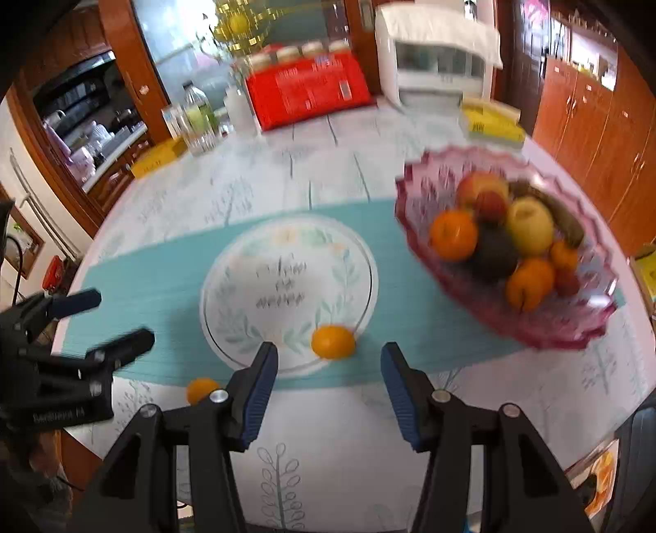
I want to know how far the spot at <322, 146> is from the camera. 16.5in
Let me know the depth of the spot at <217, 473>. 1.7in
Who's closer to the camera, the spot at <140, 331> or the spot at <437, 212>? the spot at <140, 331>
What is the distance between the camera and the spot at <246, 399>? 2.9in
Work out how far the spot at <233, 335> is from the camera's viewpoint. 9.4in
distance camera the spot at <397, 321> 8.8in
